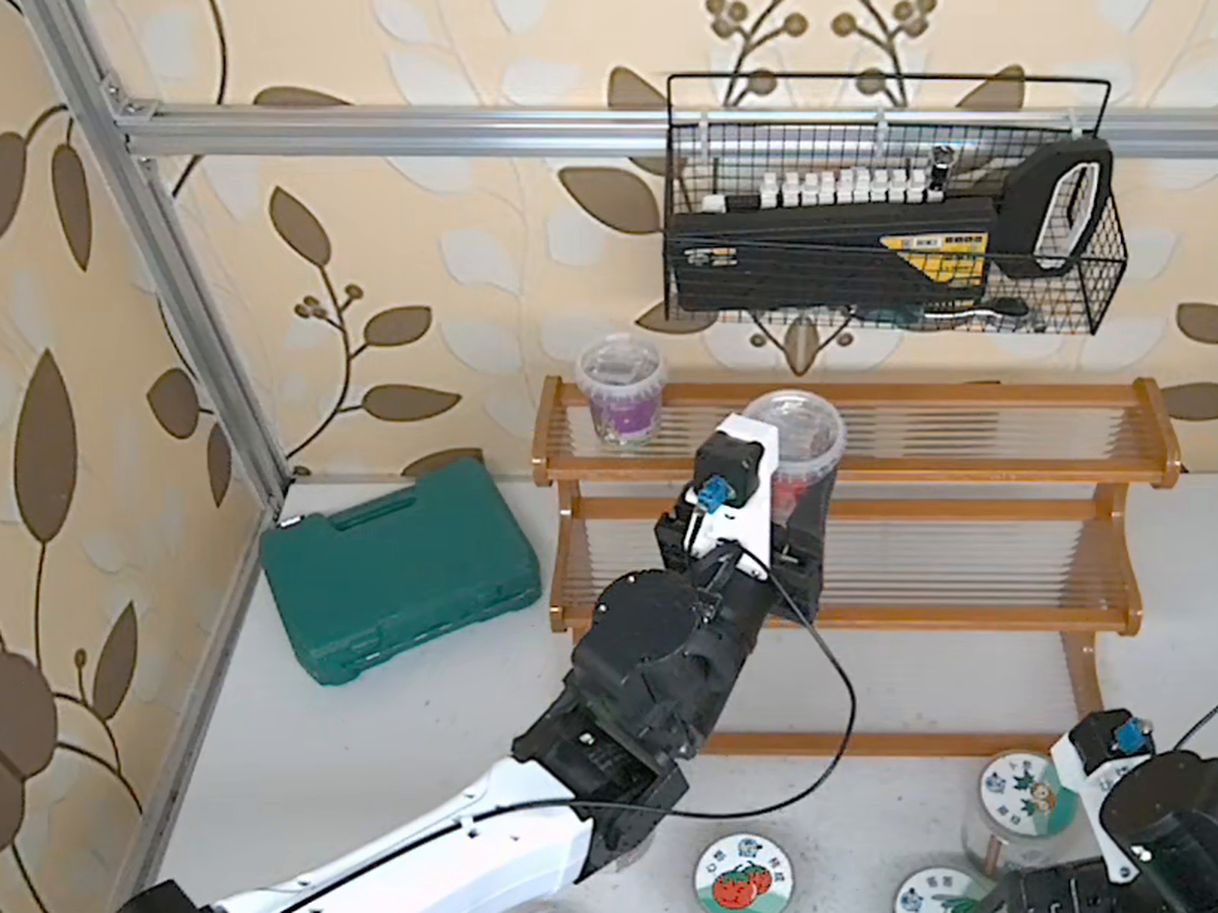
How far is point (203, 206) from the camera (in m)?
1.015
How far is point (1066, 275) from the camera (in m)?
0.946
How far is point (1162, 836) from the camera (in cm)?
49.5
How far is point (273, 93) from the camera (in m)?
0.926
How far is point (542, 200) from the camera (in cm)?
100.1
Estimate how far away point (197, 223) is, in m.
1.023
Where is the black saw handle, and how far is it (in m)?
(1039, 169), 0.840 m
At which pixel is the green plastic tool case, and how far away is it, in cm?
(372, 584), 110.4 cm
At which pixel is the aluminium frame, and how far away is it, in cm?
(126, 143), 93.7 cm
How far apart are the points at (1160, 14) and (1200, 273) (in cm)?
26.5
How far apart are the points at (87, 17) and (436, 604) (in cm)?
56.0
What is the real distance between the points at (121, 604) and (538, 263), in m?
0.494
